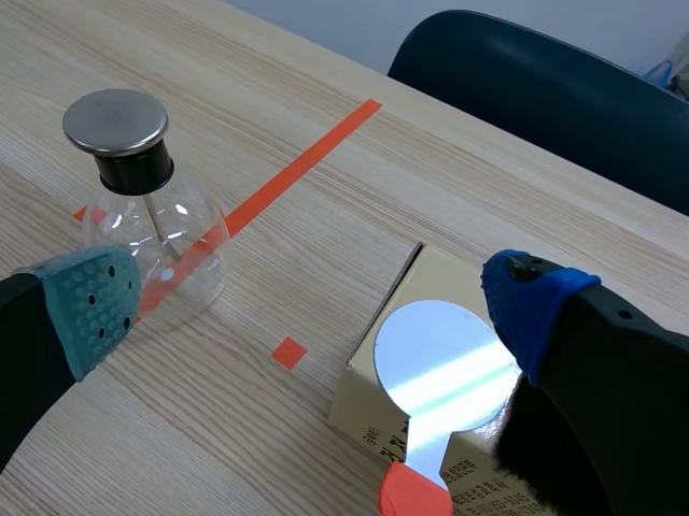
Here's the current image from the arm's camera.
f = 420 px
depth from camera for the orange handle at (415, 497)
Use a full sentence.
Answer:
Measured from the camera, the orange handle at (415, 497) is 6.5 inches away.
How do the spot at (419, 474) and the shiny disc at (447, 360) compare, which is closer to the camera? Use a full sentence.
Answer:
Of the spot at (419, 474) and the shiny disc at (447, 360), the camera is closer to the spot at (419, 474).
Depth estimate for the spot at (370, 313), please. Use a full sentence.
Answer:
From the viewpoint of this photo, the spot at (370, 313) is 13.4 inches away.
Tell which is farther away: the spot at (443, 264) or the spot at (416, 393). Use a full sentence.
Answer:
Of the spot at (443, 264) and the spot at (416, 393), the one with the larger depth is the spot at (443, 264).
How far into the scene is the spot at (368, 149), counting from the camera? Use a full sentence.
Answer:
Measured from the camera, the spot at (368, 149) is 18.4 inches away.
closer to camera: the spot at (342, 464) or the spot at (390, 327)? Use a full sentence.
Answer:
From the camera's viewpoint, the closer of the spot at (342, 464) and the spot at (390, 327) is the spot at (390, 327).
